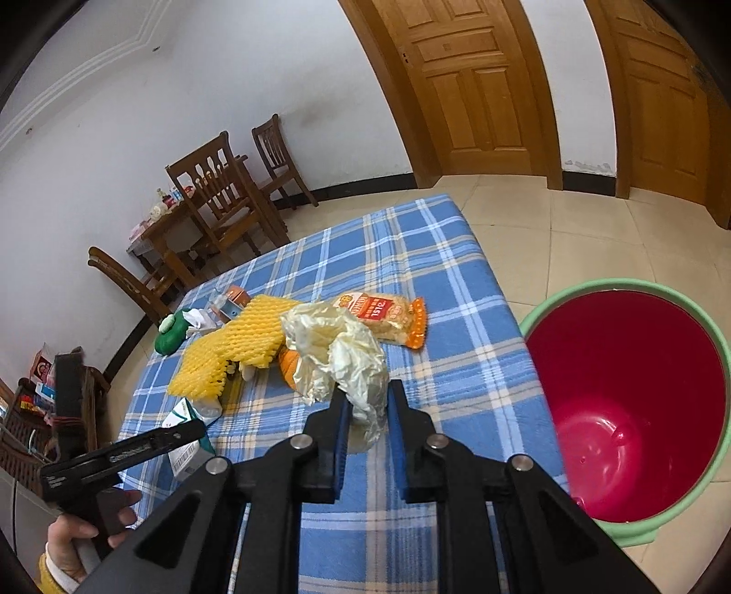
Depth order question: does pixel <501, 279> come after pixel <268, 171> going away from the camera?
no
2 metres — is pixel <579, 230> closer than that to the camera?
yes
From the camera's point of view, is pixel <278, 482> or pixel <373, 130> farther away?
Pixel <373, 130> is the more distant one.
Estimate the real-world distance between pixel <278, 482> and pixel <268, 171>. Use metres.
The distance is about 2.726 metres.
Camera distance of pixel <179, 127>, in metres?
About 1.857 metres.
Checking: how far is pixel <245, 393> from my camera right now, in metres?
The camera is 0.254 metres from pixel <245, 393>.
